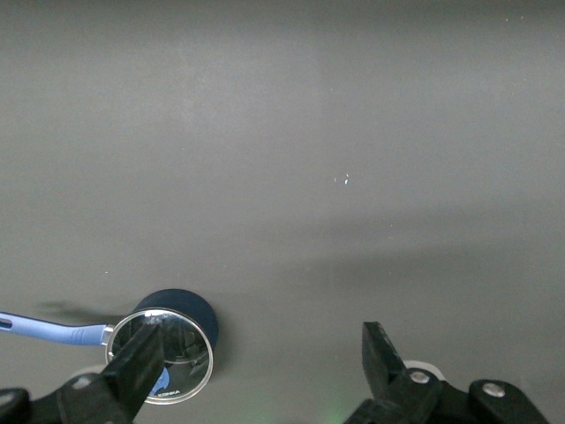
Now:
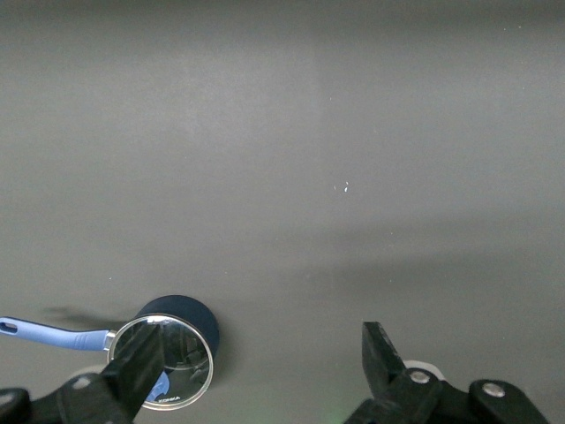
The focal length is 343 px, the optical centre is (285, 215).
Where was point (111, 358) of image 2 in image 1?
[110, 354]
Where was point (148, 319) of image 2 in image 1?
[146, 313]
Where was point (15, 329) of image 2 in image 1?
[10, 325]
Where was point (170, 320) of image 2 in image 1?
[169, 314]
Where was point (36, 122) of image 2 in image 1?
[28, 112]
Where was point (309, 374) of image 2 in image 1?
[308, 367]
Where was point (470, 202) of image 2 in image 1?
[470, 194]
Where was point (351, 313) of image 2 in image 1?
[351, 305]
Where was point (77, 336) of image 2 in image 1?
[74, 330]
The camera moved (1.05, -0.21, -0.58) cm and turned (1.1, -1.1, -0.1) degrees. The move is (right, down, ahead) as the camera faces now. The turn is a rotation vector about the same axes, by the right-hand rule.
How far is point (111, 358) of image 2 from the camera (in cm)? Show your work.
Match in image 1: (110, 354)
Lens distortion: small
Without the rotation = (110, 354) rotated by (-1.1, 1.1, 0.1) degrees = (117, 360)
Parallax in x = 117 - 111 = 6 px, too small to triangulate
Depth ≈ 54.4 cm
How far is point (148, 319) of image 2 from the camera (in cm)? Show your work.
Match in image 1: (146, 313)
Lens distortion: small
Without the rotation = (146, 313) rotated by (-1.1, 1.1, 0.1) degrees = (153, 319)
Parallax in x = 153 - 148 = 5 px, too small to triangulate
Depth ≈ 54.8 cm
